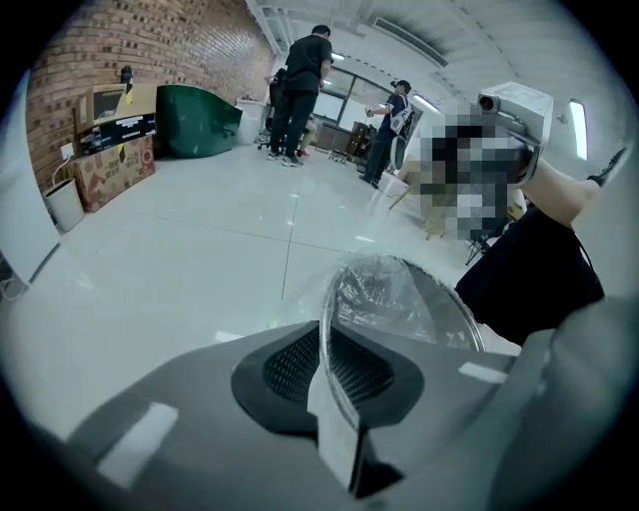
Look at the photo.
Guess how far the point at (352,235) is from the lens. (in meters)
Depth: 0.826 m.
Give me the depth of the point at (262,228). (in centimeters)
About 63.7 cm.
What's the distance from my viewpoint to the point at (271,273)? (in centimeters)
The depth is 48.6 cm.
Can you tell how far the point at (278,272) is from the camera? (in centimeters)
About 49.7 cm from the camera.
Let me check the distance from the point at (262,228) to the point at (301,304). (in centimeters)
roughly 38.7 cm
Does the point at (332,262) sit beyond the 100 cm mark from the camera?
nope
